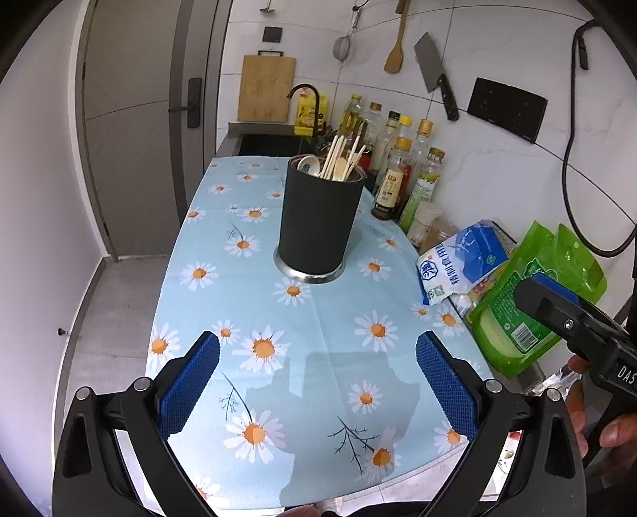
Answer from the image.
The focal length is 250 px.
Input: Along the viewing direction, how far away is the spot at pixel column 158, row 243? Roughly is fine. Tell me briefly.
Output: The spot at pixel column 158, row 243 is at a depth of 1.44 m.
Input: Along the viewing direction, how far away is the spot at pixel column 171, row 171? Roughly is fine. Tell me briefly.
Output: The spot at pixel column 171, row 171 is at a depth of 1.14 m.
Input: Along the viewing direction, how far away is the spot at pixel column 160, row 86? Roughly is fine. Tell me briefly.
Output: The spot at pixel column 160, row 86 is at a depth of 0.79 m.
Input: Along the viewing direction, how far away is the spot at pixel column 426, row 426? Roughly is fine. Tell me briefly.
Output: The spot at pixel column 426, row 426 is at a depth of 0.23 m.
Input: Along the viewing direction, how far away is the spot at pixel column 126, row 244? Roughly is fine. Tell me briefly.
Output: The spot at pixel column 126, row 244 is at a depth of 1.35 m.
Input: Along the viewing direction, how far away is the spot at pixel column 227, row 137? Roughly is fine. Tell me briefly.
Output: The spot at pixel column 227, row 137 is at a depth of 0.97 m.
